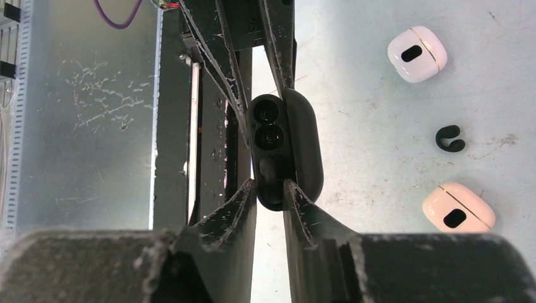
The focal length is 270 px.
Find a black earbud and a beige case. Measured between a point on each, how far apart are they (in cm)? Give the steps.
Black earbud: pixel (449, 132), depth ~ 26.1 cm
Beige case: pixel (451, 197), depth ~ 24.5 cm
Gap in the image plane ~ 6.1 cm
Depth gap = 26.1 - 24.5 = 1.6 cm
Straight-line distance = sqrt(gap in the image plane**2 + depth gap**2) = sqrt(6.1**2 + 1.6**2) = 6.3 cm
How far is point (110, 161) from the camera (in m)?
0.434
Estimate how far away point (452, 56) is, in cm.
27.3
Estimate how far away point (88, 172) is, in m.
0.453
